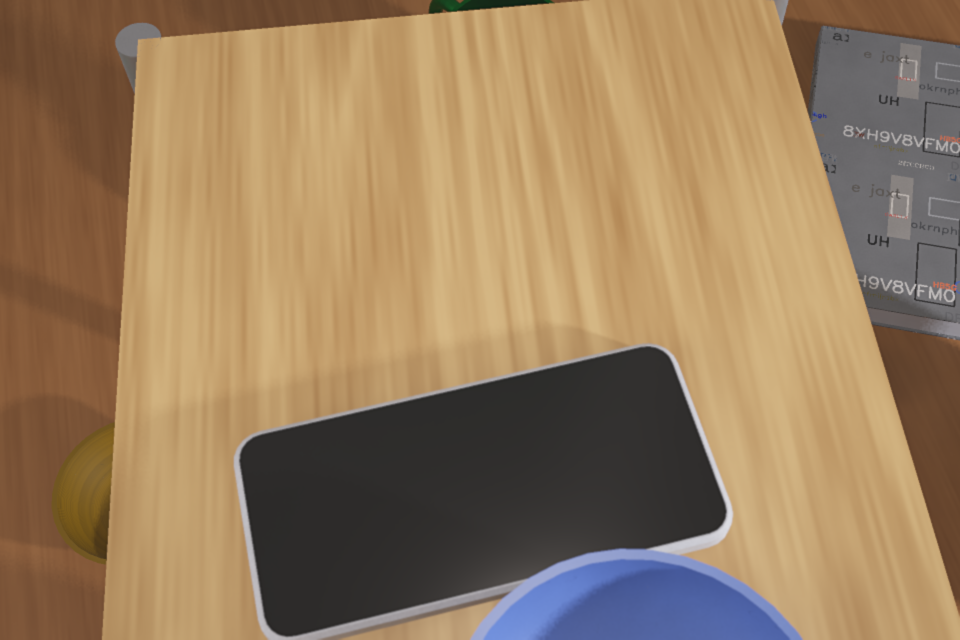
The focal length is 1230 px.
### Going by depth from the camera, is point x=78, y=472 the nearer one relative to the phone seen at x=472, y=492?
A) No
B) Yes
A)

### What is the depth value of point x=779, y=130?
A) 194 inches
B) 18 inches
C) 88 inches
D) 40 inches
B)

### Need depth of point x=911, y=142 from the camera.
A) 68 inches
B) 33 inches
B)

